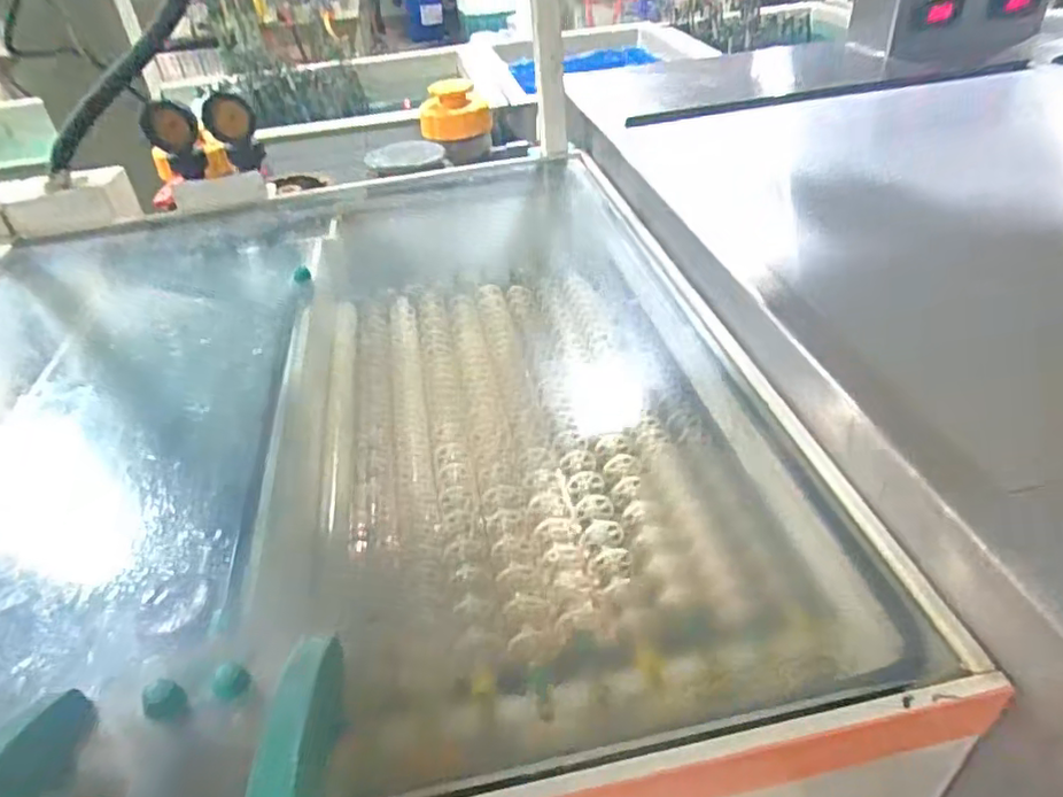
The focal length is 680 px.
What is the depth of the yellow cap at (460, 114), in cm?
134.0
